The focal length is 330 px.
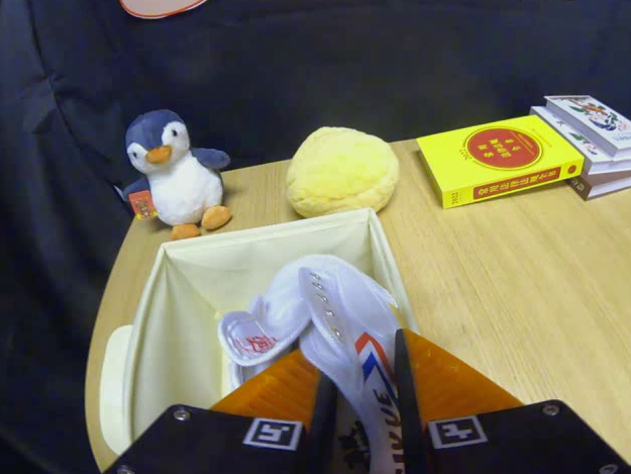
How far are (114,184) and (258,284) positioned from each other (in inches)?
27.12

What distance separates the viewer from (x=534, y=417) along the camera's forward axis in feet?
0.199

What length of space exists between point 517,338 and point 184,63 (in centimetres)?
78.8

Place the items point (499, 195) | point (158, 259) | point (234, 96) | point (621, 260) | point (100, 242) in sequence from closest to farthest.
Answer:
1. point (158, 259)
2. point (621, 260)
3. point (499, 195)
4. point (234, 96)
5. point (100, 242)

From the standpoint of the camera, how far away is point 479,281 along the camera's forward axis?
376 millimetres

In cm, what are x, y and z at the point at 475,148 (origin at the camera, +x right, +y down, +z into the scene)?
(27.0, -17.1, 49.7)

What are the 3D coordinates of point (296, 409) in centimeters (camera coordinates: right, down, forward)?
(-0.8, 6.3, 9.1)

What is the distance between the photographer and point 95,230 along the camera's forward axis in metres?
0.745

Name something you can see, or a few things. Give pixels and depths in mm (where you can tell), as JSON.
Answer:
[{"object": "wooden table", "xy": [565, 300], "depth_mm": 317}, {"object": "white shoe", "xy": [338, 315]}, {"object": "plush penguin", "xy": [176, 172], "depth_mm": 460}, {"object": "yellow book", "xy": [497, 160], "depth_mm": 461}, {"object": "open cream storage box", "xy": [168, 300], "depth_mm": 276}, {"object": "round yellow cushion", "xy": [341, 170], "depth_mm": 416}]

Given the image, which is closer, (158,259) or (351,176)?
(158,259)

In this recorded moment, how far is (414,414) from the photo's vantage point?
81 mm

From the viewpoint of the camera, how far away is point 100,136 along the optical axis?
2.197 ft

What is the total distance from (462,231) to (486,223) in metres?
0.042

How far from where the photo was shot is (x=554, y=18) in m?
0.435

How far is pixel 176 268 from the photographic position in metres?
0.299

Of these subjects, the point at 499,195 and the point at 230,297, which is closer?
the point at 230,297

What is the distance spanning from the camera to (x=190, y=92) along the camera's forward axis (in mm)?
624

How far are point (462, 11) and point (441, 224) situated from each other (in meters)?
0.503
